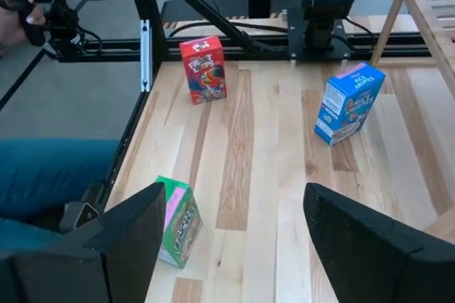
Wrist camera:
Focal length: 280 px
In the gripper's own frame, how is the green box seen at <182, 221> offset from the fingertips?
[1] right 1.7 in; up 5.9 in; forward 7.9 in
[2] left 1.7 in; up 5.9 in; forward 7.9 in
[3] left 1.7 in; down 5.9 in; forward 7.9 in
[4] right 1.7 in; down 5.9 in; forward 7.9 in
3
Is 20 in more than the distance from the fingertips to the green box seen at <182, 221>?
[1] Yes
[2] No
1
